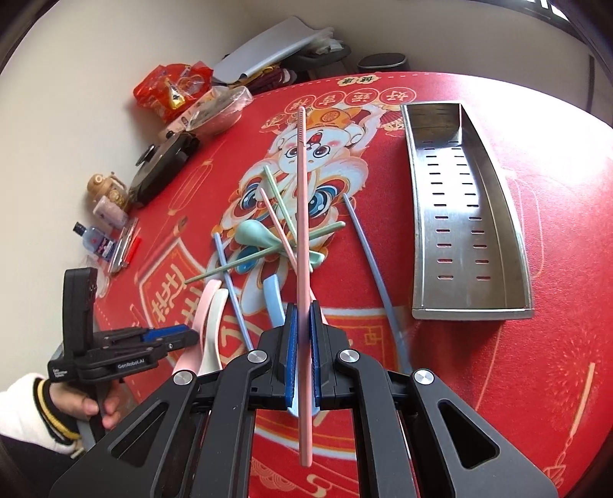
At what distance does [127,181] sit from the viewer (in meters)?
0.626

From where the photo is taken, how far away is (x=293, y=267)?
0.231m

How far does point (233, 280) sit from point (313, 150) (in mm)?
223

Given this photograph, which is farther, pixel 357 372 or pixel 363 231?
pixel 363 231

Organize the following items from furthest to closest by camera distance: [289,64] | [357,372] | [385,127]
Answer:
[289,64]
[385,127]
[357,372]

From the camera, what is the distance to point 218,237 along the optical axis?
0.319 metres

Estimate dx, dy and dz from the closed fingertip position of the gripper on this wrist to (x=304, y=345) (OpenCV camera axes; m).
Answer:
(0.000, 0.007, -0.022)

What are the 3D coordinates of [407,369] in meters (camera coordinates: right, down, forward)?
(0.081, 0.088, 0.153)

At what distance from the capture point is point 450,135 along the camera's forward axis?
0.244 meters

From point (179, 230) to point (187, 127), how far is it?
33.4 centimetres

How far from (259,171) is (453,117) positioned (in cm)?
31.2

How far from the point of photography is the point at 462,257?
0.582 ft

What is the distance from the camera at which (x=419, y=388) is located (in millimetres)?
60

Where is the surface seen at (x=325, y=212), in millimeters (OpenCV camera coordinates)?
(27, -48, 268)

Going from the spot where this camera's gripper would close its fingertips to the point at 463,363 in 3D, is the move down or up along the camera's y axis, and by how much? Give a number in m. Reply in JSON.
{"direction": "down", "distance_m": 0.048}

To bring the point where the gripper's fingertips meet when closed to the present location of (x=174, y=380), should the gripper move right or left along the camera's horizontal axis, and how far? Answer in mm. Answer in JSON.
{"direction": "left", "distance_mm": 44}

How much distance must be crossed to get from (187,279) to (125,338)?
0.134 meters

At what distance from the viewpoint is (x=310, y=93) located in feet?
1.520

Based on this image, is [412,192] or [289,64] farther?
[289,64]

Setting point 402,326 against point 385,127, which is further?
point 385,127

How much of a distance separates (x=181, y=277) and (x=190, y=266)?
0.076ft

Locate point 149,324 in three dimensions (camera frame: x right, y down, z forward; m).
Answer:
(-0.243, 0.111, 0.309)

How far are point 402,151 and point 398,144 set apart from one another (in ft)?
0.055

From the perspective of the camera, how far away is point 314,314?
0.350ft

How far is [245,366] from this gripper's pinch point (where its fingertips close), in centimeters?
5.8

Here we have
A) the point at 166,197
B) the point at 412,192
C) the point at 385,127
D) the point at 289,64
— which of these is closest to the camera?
the point at 412,192

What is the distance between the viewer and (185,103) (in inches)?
23.70
